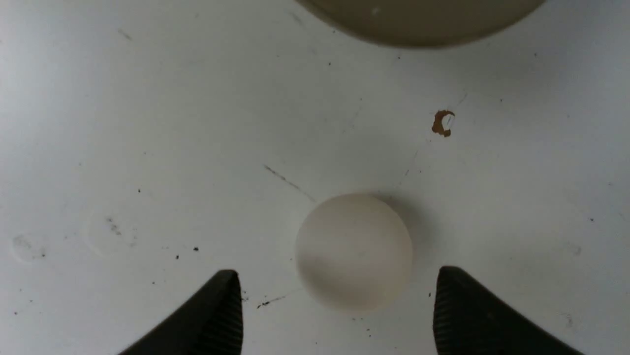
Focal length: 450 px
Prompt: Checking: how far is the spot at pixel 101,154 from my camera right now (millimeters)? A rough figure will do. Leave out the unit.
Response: 157

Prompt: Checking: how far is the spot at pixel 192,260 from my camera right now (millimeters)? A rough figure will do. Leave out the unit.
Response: 167

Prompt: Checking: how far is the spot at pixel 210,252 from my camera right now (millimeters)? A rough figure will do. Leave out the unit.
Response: 167

